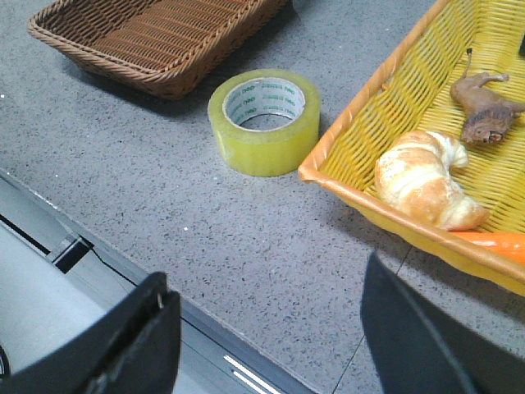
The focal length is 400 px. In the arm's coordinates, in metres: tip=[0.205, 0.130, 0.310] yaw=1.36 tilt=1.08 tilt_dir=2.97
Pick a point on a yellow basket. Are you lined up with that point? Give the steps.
Yellow basket: pixel (405, 98)
Spot straight below the gripper: below the image
Offset right in the image ≈ 0.130 m
Offset up in the image ≈ 0.281 m
Image right, in the arm's axes = (cos(yaw), sin(yaw)) = (cos(1.36), sin(1.36)) = (0.209, 0.978)
Image up, in the arm's axes = (-sin(yaw), cos(yaw)) = (-0.978, 0.209)
Move = offset right * image right + offset up * image up = 0.130 * (0.209, 0.978) + 0.281 * (-0.978, 0.209) = (-0.248, 0.186) m
Target = tip + move = (0.205, 0.130) + (-0.248, 0.186) = (-0.043, 0.316) m
Length of the move = sqrt((-0.248)^2 + 0.186^2) = 0.310 m
Lined up (within 0.02 m)? 0.310 >= 0.02, so no
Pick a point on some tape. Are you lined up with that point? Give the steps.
Tape: pixel (271, 152)
Spot straight below the gripper: below the image
Offset right in the image ≈ -0.006 m
Offset up in the image ≈ 0.220 m
Image right, in the arm's axes = (cos(yaw), sin(yaw)) = (cos(1.36), sin(1.36)) = (0.209, 0.978)
Image up, in the arm's axes = (-sin(yaw), cos(yaw)) = (-0.978, 0.209)
Move = offset right * image right + offset up * image up = -0.006 * (0.209, 0.978) + 0.220 * (-0.978, 0.209) = (-0.216, 0.040) m
Target = tip + move = (0.205, 0.130) + (-0.216, 0.040) = (-0.011, 0.170) m
Length of the move = sqrt((-0.216)^2 + 0.040^2) = 0.220 m
Lined up (within 0.02 m)? 0.220 >= 0.02, so no
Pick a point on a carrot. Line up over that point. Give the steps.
Carrot: pixel (507, 244)
Spot straight below the gripper: below the image
Offset right in the image ≈ 0.162 m
Offset up in the image ≈ 0.110 m
Image right, in the arm's axes = (cos(yaw), sin(yaw)) = (cos(1.36), sin(1.36)) = (0.209, 0.978)
Image up, in the arm's axes = (-sin(yaw), cos(yaw)) = (-0.978, 0.209)
Move = offset right * image right + offset up * image up = 0.162 * (0.209, 0.978) + 0.110 * (-0.978, 0.209) = (-0.074, 0.181) m
Target = tip + move = (0.205, 0.130) + (-0.074, 0.181) = (0.131, 0.311) m
Length of the move = sqrt((-0.074)^2 + 0.181^2) = 0.196 m
Lined up before the move (within 0.02 m)? 0.196 >= 0.02, so no
